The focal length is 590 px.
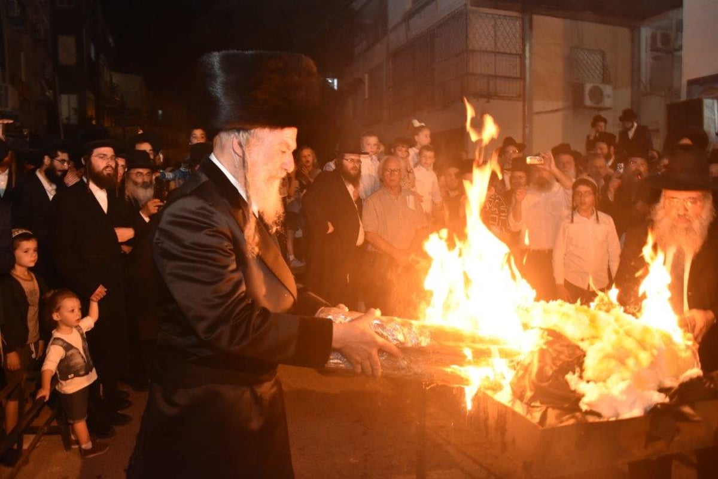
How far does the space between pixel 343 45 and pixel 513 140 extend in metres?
18.7

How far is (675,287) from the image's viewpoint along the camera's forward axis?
14.5 feet

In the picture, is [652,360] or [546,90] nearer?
[652,360]

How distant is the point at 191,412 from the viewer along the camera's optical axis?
2.21 m

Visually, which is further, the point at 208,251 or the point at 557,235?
the point at 557,235

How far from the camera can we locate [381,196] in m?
8.16

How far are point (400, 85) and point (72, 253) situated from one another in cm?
1898

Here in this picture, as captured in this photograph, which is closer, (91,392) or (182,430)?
(182,430)

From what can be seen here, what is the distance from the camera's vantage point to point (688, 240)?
4445 mm

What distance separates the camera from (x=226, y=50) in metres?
2.37

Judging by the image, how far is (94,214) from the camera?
537cm

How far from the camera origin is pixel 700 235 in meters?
4.43

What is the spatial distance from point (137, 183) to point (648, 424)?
6.04 m

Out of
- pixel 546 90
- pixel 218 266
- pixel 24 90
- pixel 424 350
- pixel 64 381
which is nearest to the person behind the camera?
pixel 218 266

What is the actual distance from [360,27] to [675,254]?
77.5ft

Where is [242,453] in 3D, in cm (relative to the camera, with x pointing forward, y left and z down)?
(227, 45, 82)

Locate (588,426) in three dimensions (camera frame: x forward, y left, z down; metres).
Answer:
(2.62, -1.02, 0.83)

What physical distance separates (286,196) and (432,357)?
24.1 feet

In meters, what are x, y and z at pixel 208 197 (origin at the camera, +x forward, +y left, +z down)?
(2.17, 0.55, -0.15)

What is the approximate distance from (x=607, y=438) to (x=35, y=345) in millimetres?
5170

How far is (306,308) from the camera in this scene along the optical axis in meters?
2.84

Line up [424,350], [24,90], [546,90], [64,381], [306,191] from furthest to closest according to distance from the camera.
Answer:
[24,90] > [546,90] > [306,191] > [64,381] > [424,350]

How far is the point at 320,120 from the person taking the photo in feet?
8.75
